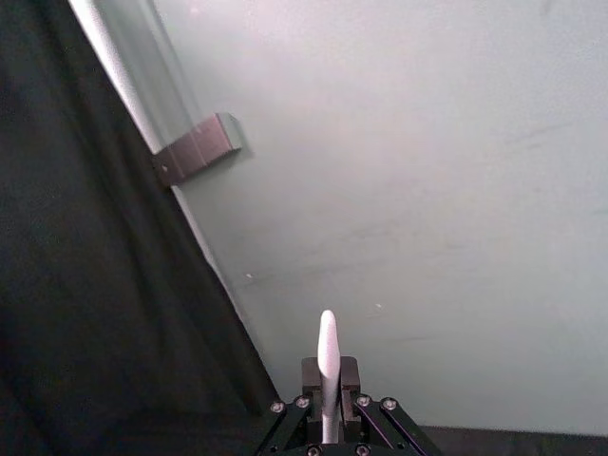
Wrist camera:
Input: Along the viewing direction, how far away is the point at (116, 24) in centimeters?
Output: 89.4 centimeters
Input: How far back from the lens is the point at (61, 86) in centimeters?
Output: 86.9 centimeters
Input: In this picture, how far from the camera is the point at (69, 336) in centimeters?
Output: 83.2 centimeters
Input: What's the distance to the point at (107, 420) from the camera position in centimeters?
Output: 86.8 centimeters
